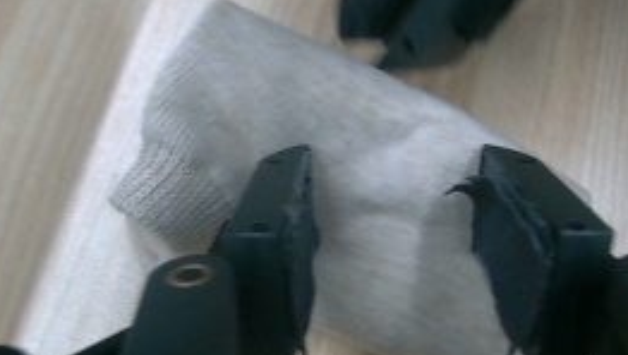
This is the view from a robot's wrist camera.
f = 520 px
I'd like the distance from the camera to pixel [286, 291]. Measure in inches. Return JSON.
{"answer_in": 2.8}
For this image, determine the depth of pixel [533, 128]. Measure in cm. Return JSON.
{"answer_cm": 13.4}
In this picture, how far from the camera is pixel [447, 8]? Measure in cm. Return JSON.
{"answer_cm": 10.5}
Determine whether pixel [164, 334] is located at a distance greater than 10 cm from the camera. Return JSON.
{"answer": false}
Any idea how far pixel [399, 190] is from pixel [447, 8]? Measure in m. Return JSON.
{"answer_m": 0.040}
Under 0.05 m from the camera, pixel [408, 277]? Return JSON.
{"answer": false}
